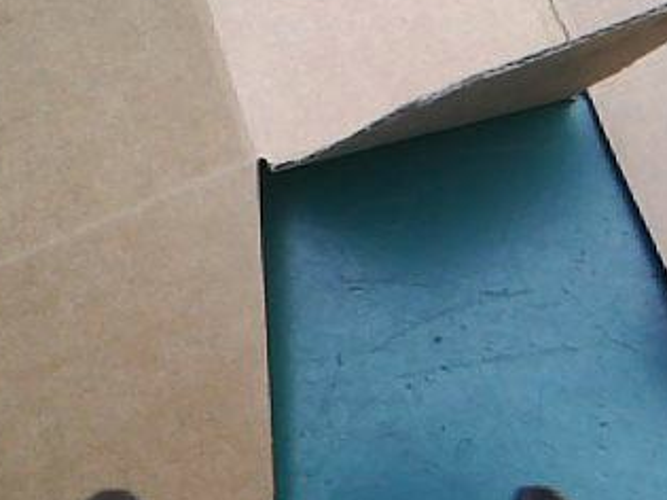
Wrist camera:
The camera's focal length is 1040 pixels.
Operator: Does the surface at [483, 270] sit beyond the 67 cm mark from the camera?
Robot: No
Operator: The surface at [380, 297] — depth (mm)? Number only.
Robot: 300
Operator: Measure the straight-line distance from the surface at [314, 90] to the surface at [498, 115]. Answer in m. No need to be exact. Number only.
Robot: 0.05
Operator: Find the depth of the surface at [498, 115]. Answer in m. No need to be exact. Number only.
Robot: 0.31
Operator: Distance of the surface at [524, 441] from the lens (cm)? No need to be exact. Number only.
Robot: 29
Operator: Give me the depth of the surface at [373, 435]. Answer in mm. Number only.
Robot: 292
